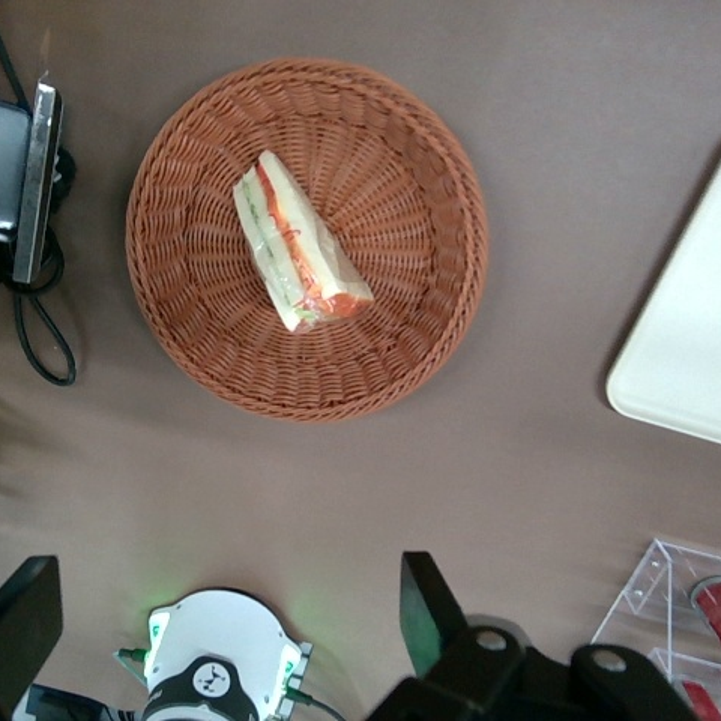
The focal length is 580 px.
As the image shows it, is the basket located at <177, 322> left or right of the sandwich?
Left.

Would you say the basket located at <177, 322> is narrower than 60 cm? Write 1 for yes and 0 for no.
1

